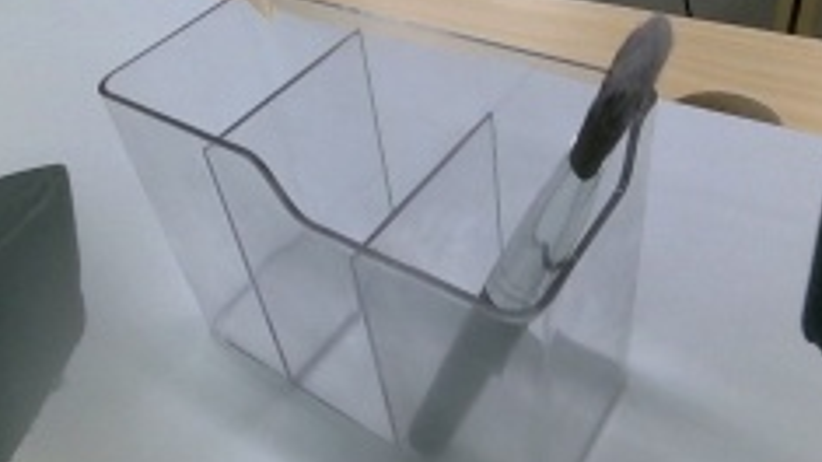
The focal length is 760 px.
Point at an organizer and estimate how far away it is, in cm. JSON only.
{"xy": [344, 138], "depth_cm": 22.0}
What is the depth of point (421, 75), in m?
0.205
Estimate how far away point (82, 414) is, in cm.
23.9
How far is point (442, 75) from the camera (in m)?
0.200
